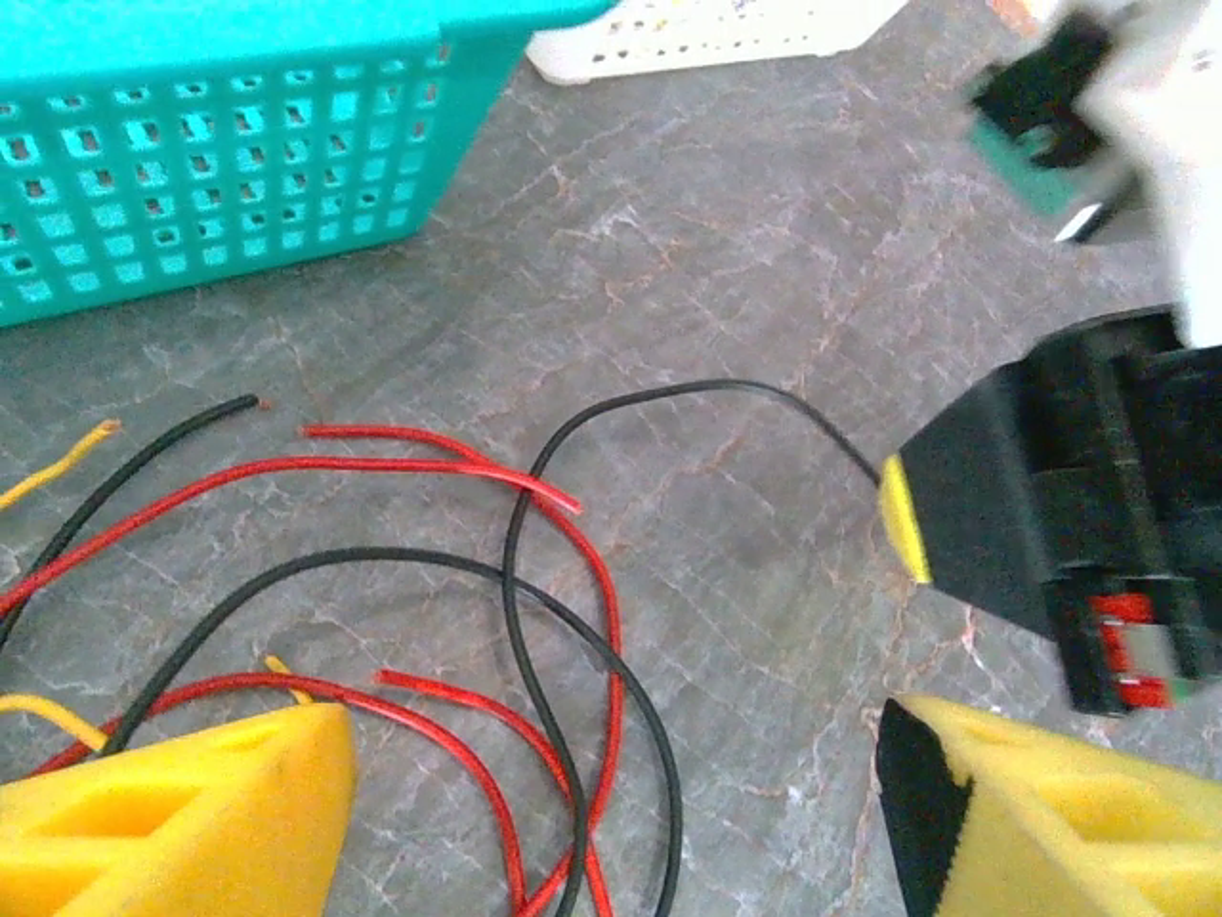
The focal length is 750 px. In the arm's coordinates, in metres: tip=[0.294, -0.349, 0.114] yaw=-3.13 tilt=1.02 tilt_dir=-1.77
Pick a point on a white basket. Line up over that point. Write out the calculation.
White basket: pixel (646, 37)
Going straight down, the gripper lands at: (480, 814)
Gap right in the picture: about 0.036 m
Gap up in the picture: about 0.277 m
Picture right, in the arm's axes = (cos(yaw), sin(yaw)) = (cos(-3.13), sin(-3.13)) = (-1.000, -0.012)
Picture up, in the arm's axes = (-sin(yaw), cos(yaw)) = (0.012, -1.000)
Move = gap right * picture right + gap up * picture up = 0.036 * (-1.000, -0.012) + 0.277 * (0.012, -1.000) = (-0.033, -0.277) m
Target = tip + move = (0.294, -0.349) + (-0.033, -0.277) = (0.261, -0.626) m
Length of the move = sqrt((-0.033)^2 + (-0.277)^2) = 0.279 m
Lined up before the move (within 0.02 m)? 0.279 >= 0.02, so no
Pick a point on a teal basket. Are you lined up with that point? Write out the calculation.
Teal basket: pixel (193, 142)
Going straight down, the gripper lands at: (480, 814)
Gap right in the picture: about -0.084 m
Gap up in the picture: about 0.122 m
Picture right, in the arm's axes = (cos(yaw), sin(yaw)) = (cos(-3.13), sin(-3.13)) = (-1.000, -0.012)
Picture up, in the arm's axes = (-sin(yaw), cos(yaw)) = (0.012, -1.000)
Move = gap right * picture right + gap up * picture up = -0.084 * (-1.000, -0.012) + 0.122 * (0.012, -1.000) = (0.085, -0.121) m
Target = tip + move = (0.294, -0.349) + (0.085, -0.121) = (0.379, -0.470) m
Length of the move = sqrt(0.085^2 + (-0.121)^2) = 0.148 m
Lined up (within 0.02 m)? 0.148 >= 0.02, so no
